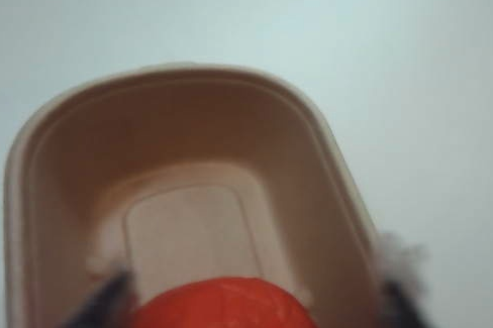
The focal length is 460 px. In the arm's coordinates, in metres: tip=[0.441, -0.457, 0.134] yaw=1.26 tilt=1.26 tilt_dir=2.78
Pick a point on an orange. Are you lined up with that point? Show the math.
Orange: at (222, 317)
Going straight down, the gripper lands at: (241, 326)
Error right in the picture ≈ -0.005 m
Error up in the picture ≈ 0.003 m
Picture right, in the arm's axes = (cos(yaw), sin(yaw)) = (cos(1.26), sin(1.26)) = (0.306, 0.952)
Picture up, in the arm's axes = (-sin(yaw), cos(yaw)) = (-0.952, 0.306)
Move = error right × picture right + error up × picture up = -0.005 × (0.306, 0.952) + 0.003 × (-0.952, 0.306) = (-0.004, -0.004) m
Goal = tip + move = (0.441, -0.457) + (-0.004, -0.004) = (0.437, -0.461) m
Length of the move = √((-0.004)² + (-0.004)²) = 0.006 m
Lined up (within 0.02 m)? 0.006 < 0.02, so yes
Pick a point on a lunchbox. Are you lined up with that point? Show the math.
Lunchbox: at (178, 76)
Going straight down, the gripper lands at: (241, 326)
Error right in the picture ≈ -0.034 m
Error up in the picture ≈ 0.100 m
Picture right, in the arm's axes = (cos(yaw), sin(yaw)) = (cos(1.26), sin(1.26)) = (0.306, 0.952)
Picture up, in the arm's axes = (-sin(yaw), cos(yaw)) = (-0.952, 0.306)
Move = error right × picture right + error up × picture up = -0.034 × (0.306, 0.952) + 0.100 × (-0.952, 0.306) = (-0.106, -0.002) m
Goal = tip + move = (0.441, -0.457) + (-0.106, -0.002) = (0.335, -0.459) m
Length of the move = √((-0.106)² + (-0.002)²) = 0.106 m
Lined up (within 0.02 m)? 0.106 ≥ 0.02, so no
